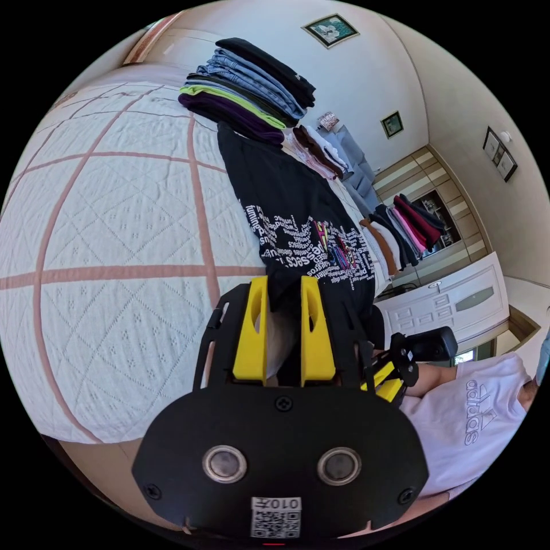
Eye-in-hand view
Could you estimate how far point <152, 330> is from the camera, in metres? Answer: ~0.125 metres
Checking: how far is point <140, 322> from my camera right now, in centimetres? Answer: ~11.8 centimetres
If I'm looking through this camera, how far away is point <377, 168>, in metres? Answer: ~3.185 metres
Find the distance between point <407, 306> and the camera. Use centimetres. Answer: ~220.6 centimetres
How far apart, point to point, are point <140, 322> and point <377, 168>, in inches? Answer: ~203.5 inches
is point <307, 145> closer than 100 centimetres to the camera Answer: Yes
